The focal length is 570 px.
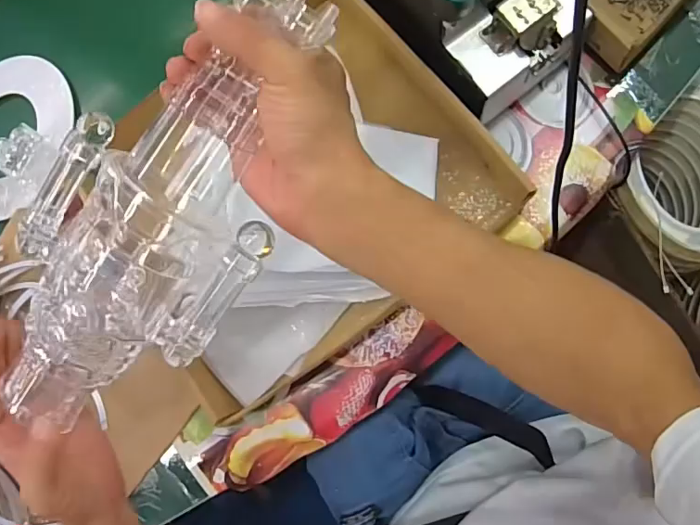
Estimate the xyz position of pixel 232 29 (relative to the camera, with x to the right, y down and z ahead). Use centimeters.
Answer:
(-5.1, -10.5, 23.9)

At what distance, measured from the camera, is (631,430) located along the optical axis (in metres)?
0.293

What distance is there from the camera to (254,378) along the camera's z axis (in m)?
0.460

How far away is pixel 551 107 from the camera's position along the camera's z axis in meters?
0.474

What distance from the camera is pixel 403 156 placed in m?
0.458

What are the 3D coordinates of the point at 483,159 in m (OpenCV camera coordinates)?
(0.112, -0.081, 0.459)

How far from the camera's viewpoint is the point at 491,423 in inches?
19.73

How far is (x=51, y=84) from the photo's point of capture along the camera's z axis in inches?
20.95

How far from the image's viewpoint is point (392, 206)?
272 millimetres

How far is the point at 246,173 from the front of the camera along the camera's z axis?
0.287m

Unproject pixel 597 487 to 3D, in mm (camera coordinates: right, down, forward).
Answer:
(200, 181, 396)

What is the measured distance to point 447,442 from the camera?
1.938ft
